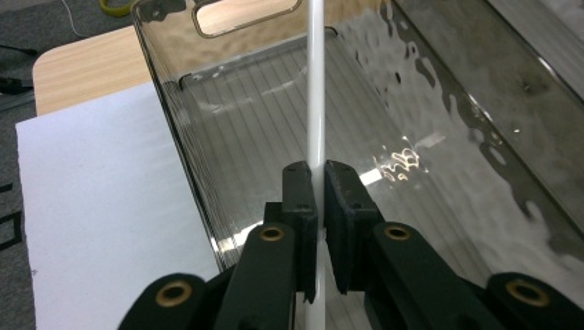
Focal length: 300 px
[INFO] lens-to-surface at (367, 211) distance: 76 mm
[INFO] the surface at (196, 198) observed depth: 137 mm
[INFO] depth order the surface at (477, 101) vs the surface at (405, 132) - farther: the surface at (405, 132)
